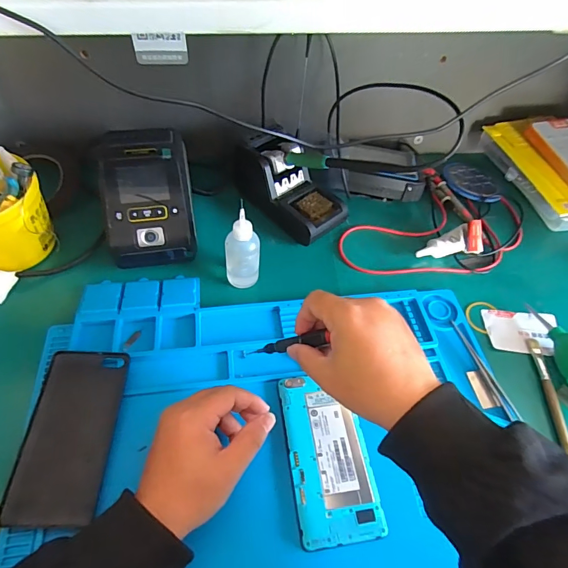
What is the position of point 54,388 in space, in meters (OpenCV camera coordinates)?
(-0.209, 0.095, 0.359)

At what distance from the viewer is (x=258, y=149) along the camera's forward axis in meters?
0.491

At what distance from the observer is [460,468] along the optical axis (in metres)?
0.218

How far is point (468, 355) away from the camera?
41.8 cm

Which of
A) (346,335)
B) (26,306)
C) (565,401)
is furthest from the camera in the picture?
(26,306)

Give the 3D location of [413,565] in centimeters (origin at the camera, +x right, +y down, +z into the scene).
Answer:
(9.9, 21.6, 30.3)

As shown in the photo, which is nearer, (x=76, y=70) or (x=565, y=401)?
(x=565, y=401)

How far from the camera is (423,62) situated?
0.526 metres

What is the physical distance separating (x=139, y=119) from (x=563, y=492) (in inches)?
22.00

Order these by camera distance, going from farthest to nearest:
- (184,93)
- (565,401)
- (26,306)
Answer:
(184,93)
(26,306)
(565,401)

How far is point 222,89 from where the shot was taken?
515 millimetres

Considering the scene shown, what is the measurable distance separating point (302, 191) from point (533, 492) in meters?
0.403

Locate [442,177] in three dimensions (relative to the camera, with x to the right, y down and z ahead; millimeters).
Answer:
(236, -158, 587)

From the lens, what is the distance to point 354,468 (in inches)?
13.46

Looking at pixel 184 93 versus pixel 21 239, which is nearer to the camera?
pixel 21 239

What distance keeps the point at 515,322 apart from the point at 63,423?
48.0 cm

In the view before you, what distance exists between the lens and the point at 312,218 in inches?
19.21

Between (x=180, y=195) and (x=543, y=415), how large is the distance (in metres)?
0.435

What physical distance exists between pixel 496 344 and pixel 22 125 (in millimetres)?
642

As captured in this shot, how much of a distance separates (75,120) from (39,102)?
42 millimetres

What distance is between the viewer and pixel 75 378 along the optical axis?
0.366 metres

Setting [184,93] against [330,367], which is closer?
[330,367]

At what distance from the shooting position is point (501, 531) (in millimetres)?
199
